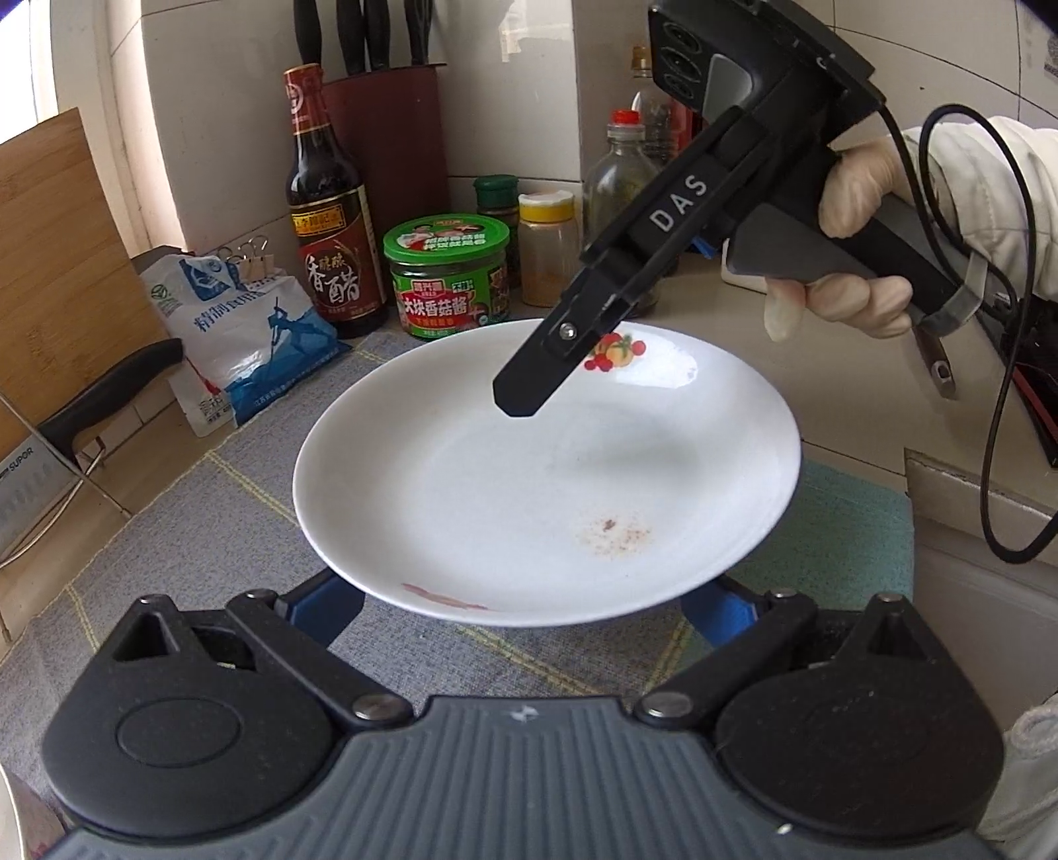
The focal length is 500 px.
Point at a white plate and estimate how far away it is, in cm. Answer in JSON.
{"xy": [655, 470], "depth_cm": 17.5}
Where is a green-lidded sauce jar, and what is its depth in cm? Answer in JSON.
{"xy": [446, 260], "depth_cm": 34.2}
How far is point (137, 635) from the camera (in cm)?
6.7
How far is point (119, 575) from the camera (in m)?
0.222
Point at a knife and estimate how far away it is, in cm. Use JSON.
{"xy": [310, 43], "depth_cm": 28.5}
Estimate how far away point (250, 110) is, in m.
0.328
